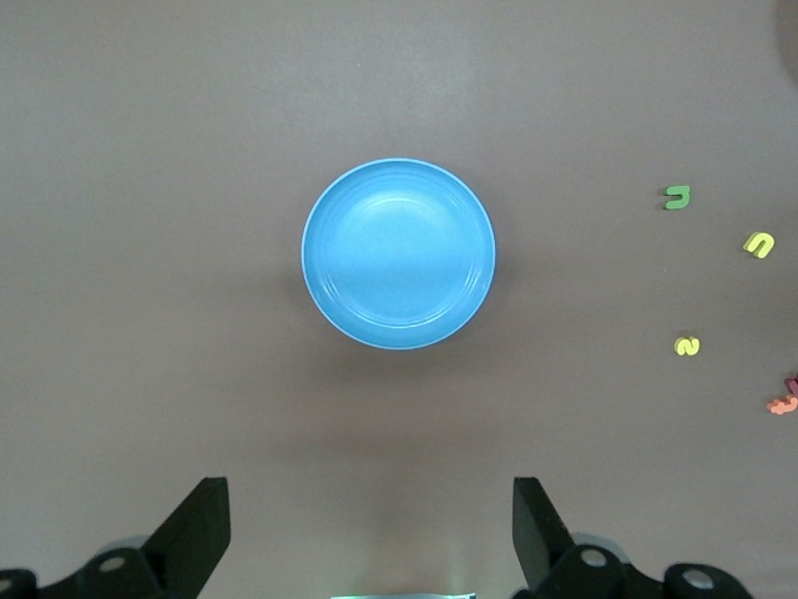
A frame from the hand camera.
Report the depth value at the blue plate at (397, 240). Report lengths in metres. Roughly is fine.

0.51 m

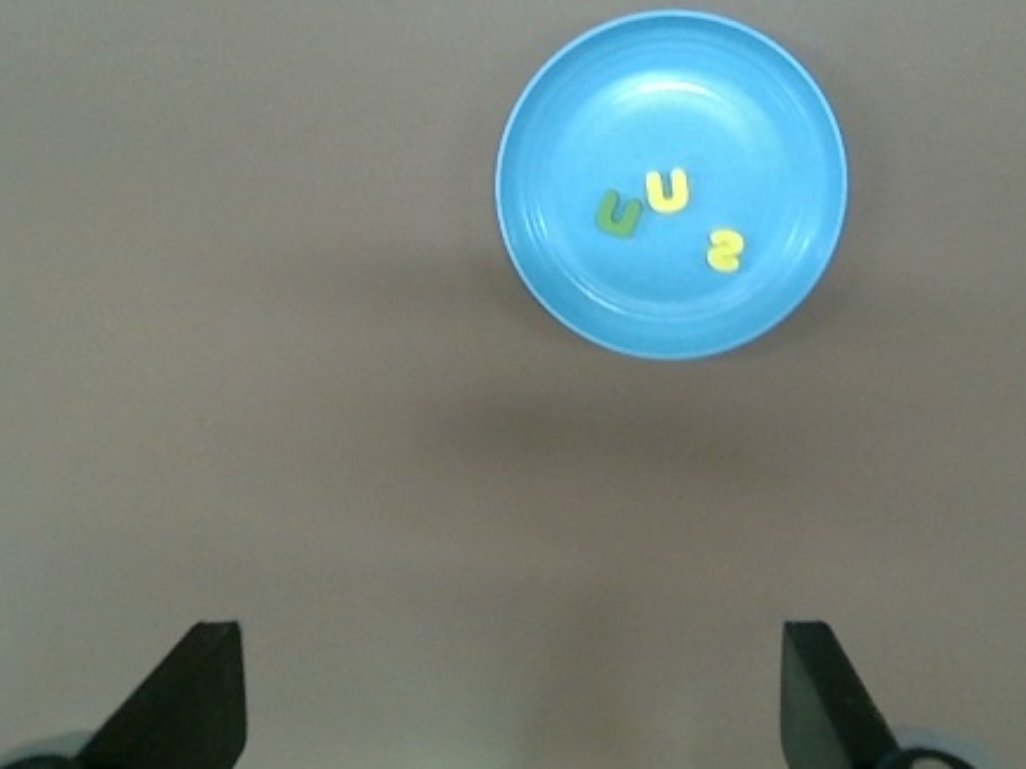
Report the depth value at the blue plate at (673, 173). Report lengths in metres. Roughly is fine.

0.53 m

